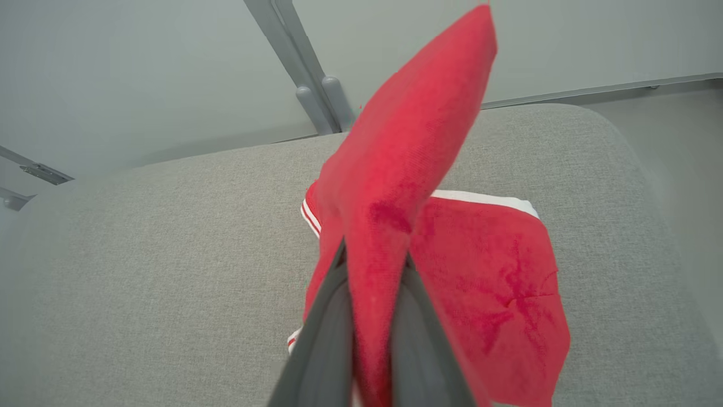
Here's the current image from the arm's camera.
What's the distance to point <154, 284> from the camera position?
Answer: 30.1 centimetres
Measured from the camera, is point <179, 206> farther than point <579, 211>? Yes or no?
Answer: Yes
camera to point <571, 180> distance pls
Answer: 26.0 centimetres
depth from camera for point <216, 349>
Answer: 25.9 centimetres
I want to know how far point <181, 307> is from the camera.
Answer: 28.4 centimetres
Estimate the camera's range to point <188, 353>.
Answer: 26.4 centimetres
